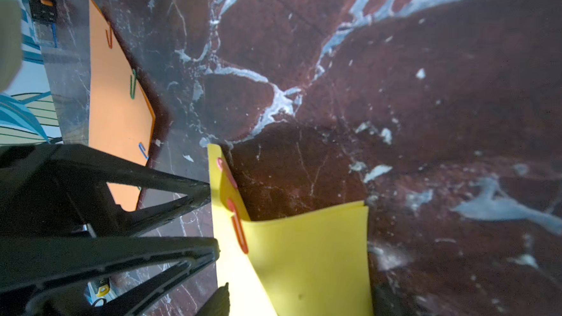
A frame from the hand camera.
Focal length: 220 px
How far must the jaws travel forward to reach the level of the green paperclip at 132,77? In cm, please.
Looks like 13.8 centimetres.
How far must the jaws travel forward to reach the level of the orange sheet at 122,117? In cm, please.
Looks like 15.9 centimetres.
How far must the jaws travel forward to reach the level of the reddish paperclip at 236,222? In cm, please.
Looks like 3.9 centimetres.
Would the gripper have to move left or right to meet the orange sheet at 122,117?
Left, judging by the image.
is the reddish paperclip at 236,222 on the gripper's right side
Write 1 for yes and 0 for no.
0
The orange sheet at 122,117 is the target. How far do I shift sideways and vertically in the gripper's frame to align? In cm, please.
Go 18.6 centimetres left and 3.8 centimetres up.
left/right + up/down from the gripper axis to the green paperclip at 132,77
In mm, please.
Shift 147 millimetres left and 75 millimetres up.
